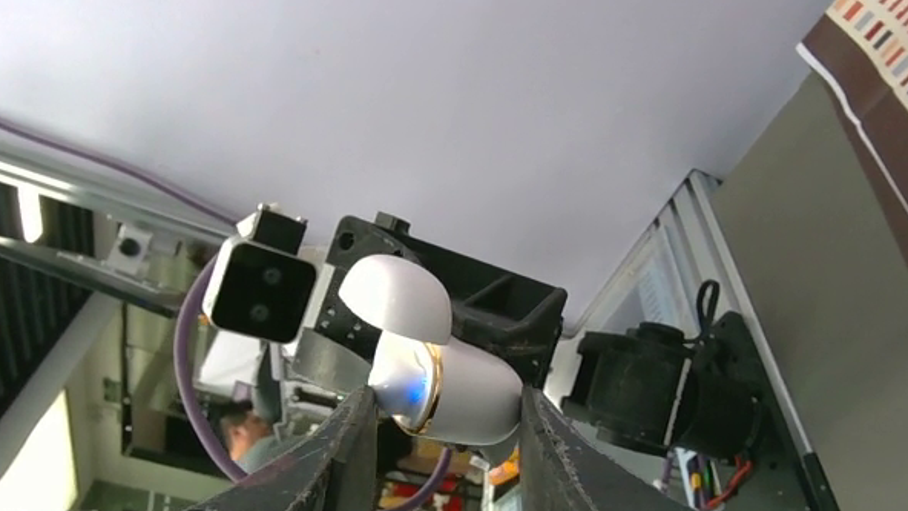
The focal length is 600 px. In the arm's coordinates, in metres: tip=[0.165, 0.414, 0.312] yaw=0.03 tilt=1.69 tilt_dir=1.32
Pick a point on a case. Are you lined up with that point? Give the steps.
Case: pixel (468, 398)
Where the gripper would land if it went straight down: (452, 399)
Offset right in the image ~ 0.005 m
Offset up in the image ~ -0.004 m
Image right, in the arm's axes = (cos(yaw), sin(yaw)) = (cos(0.03), sin(0.03)) = (1.000, 0.030)
Image up, in the arm's axes = (-sin(yaw), cos(yaw)) = (-0.030, 1.000)
Move = offset right * image right + offset up * image up = 0.005 * (1.000, 0.030) + (-0.004) * (-0.030, 1.000) = (0.005, -0.004) m
New position = tip + move = (0.165, 0.414) + (0.005, -0.004) = (0.170, 0.410) m
Distance to move = sqrt(0.005**2 + (-0.004)**2) = 0.006 m
Lined up (within 0.02 m)? 0.006 < 0.02, so yes
